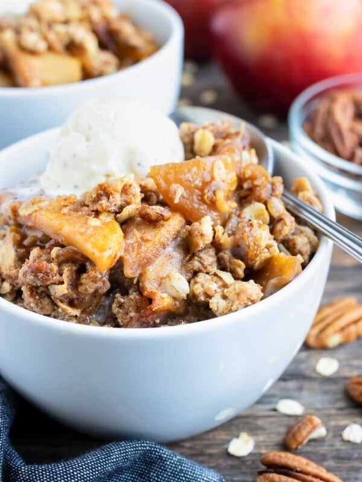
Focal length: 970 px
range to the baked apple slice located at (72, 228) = 31.9 cm
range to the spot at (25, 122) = 43.9 cm
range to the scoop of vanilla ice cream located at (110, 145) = 35.8 cm
